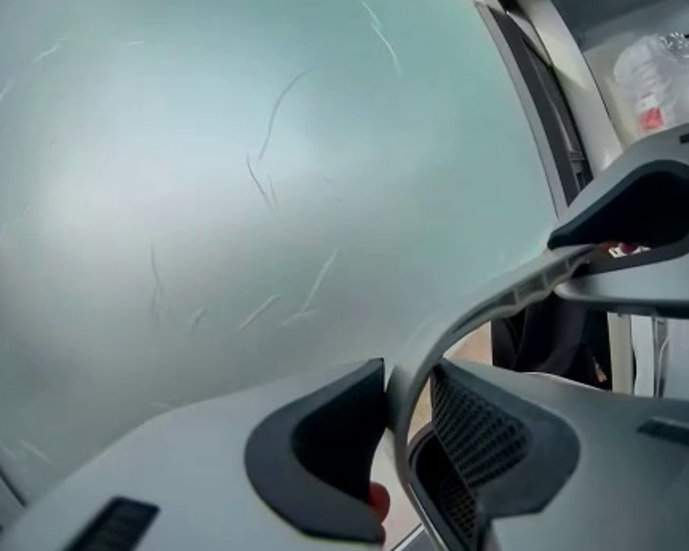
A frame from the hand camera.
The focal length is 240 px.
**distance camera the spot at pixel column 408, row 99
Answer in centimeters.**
38.5

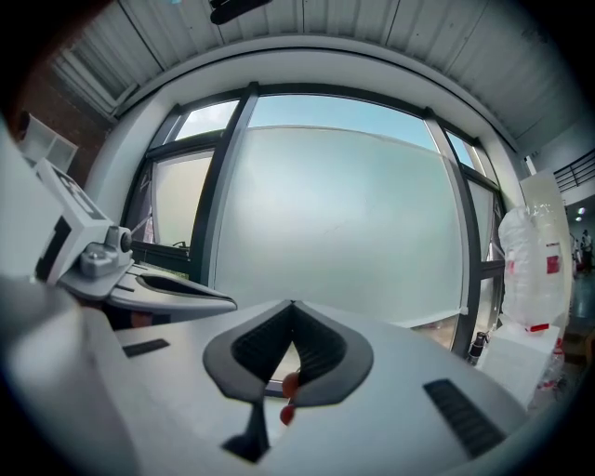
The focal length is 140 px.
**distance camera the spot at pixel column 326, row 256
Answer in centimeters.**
66.3

